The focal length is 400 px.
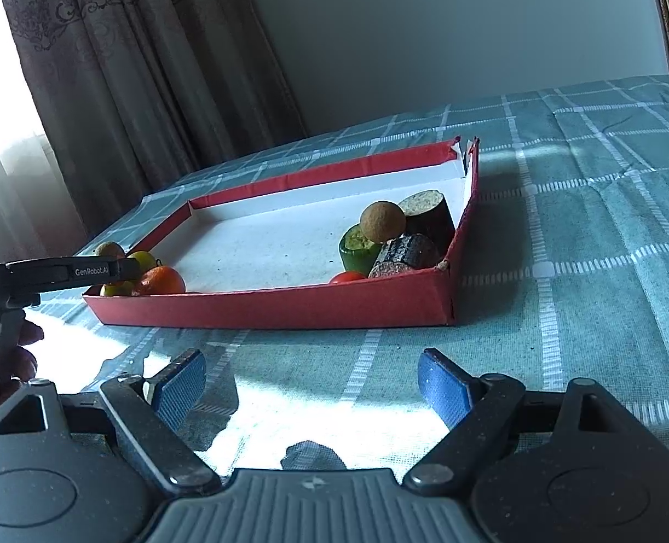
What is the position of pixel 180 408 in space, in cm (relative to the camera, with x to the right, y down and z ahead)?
(-4.4, 4.0, 10.8)

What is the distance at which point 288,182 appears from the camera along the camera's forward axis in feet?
1.350

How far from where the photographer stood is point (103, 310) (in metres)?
0.319

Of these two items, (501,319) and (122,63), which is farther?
(122,63)

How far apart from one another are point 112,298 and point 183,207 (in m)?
0.182

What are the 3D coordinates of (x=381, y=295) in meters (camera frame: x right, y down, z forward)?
(0.023, 0.012, 0.202)

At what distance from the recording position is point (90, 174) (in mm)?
924

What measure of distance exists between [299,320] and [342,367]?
0.043 meters

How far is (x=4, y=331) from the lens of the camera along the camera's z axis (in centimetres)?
18.4

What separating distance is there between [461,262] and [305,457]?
0.146 m

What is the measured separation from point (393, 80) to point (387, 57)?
0.075 m

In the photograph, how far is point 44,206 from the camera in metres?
0.838

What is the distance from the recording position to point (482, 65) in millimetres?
1016

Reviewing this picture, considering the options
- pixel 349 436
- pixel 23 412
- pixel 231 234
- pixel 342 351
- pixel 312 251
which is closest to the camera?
pixel 23 412

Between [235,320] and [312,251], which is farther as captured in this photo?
[312,251]

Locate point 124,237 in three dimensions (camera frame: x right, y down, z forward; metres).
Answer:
(-0.328, -0.052, 0.580)

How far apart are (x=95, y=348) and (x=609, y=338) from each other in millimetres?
362

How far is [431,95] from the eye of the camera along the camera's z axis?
1158mm

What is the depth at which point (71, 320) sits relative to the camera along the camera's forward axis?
37.2 cm

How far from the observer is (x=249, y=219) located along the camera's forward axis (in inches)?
16.98

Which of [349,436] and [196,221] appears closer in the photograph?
[349,436]

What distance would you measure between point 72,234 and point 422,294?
1006 millimetres

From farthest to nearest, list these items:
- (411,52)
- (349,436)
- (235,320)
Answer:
(411,52)
(235,320)
(349,436)
